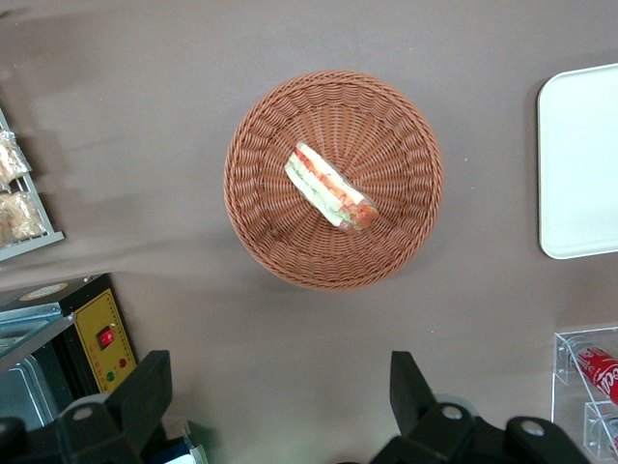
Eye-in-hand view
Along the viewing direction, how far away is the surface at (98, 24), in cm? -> ~51.1 cm
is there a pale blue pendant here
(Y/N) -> N
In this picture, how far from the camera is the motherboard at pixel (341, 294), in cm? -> I don't see any motherboard in this image.
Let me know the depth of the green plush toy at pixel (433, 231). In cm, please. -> I don't see a green plush toy.
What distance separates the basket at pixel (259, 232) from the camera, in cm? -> ~54.3 cm
